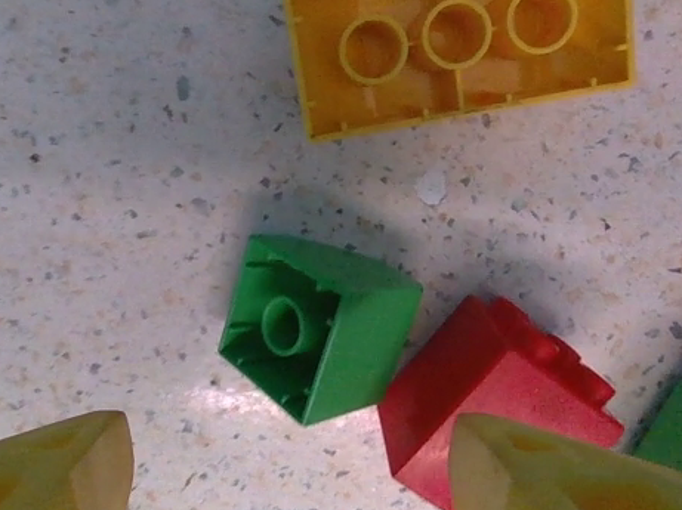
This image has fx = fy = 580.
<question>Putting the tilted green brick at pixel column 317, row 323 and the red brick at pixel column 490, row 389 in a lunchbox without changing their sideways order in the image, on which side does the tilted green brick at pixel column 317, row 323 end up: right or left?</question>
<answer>left</answer>
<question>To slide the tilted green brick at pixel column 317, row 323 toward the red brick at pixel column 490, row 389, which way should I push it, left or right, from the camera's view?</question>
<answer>right</answer>
